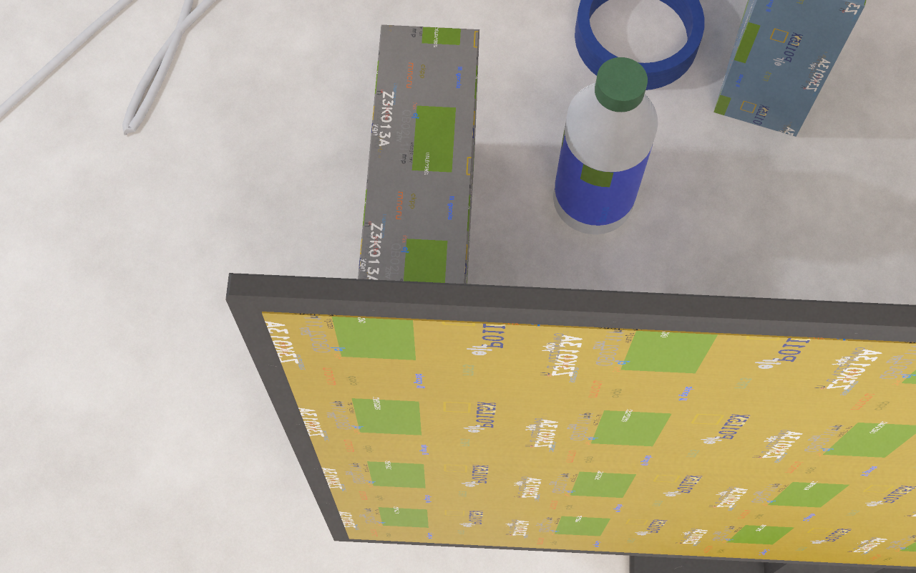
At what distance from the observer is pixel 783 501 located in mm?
530

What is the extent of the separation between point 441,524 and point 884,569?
0.321m

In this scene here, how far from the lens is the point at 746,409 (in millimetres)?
411

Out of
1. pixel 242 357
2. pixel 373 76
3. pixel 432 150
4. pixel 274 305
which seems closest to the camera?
pixel 274 305

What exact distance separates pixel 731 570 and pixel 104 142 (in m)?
0.522

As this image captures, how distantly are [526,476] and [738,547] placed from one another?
17.2cm

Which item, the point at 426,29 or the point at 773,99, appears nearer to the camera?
the point at 426,29

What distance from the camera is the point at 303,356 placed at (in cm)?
38.2

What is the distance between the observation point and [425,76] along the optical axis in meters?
0.743

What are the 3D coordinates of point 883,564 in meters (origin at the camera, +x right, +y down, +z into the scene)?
(0.223, 0.145, 0.650)

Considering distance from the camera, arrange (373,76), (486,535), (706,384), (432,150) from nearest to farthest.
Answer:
(706,384), (486,535), (432,150), (373,76)

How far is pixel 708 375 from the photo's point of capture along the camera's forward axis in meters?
0.381

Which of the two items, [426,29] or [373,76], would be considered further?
[373,76]

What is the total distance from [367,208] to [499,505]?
0.712ft

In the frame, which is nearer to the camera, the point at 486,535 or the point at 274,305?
the point at 274,305

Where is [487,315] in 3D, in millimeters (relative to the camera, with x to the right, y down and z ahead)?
(8, 8, 344)

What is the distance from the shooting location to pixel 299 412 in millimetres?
441

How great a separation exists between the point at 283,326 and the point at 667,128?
0.590 metres

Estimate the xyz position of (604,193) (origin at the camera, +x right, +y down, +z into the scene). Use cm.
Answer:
(9.5, -6.1, 80.6)

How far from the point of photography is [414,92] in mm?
739

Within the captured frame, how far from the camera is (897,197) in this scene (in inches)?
34.57

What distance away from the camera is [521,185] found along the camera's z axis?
0.880 m

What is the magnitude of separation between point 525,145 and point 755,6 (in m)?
0.193
